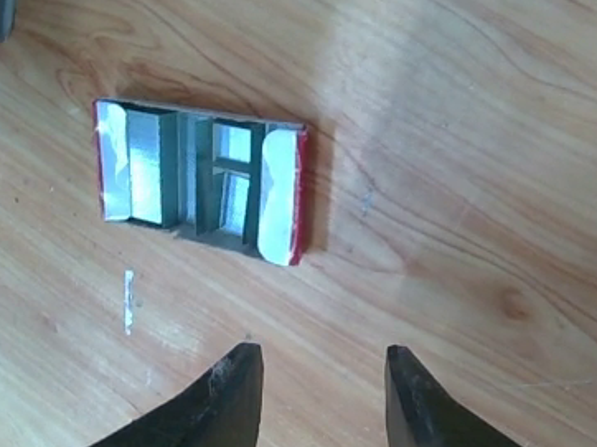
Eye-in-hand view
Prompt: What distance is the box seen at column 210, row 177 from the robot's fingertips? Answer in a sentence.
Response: The box seen at column 210, row 177 lies roughly 0.071 m from the fingertips.

